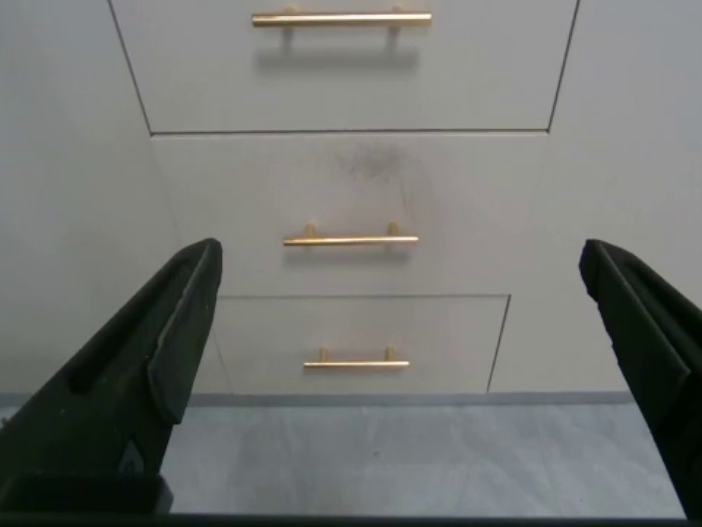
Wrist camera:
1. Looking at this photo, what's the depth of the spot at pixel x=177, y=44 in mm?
449
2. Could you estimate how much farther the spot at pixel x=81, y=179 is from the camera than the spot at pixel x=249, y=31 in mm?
110
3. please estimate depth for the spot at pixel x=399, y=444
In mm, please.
789
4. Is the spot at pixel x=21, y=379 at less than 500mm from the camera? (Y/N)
N
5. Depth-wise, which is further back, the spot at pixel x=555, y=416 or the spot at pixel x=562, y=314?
spot at pixel x=555, y=416
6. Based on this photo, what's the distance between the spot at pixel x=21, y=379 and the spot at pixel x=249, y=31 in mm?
738
